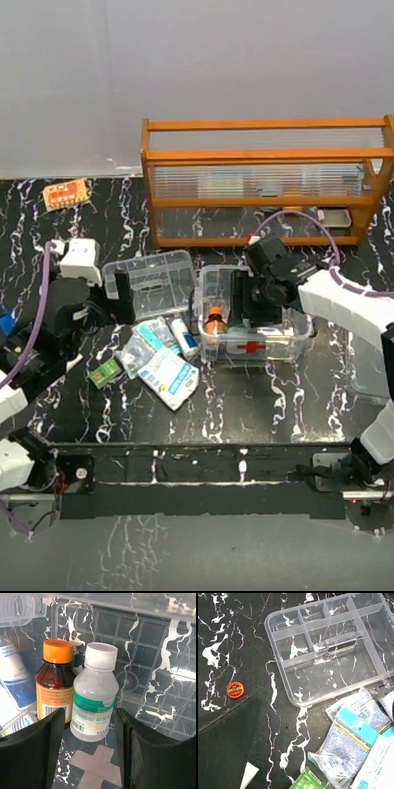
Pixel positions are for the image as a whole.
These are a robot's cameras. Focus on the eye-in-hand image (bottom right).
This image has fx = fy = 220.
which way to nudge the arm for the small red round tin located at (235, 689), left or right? left
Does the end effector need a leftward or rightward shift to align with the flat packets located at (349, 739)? right
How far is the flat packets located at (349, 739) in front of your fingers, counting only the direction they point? 1.8 inches
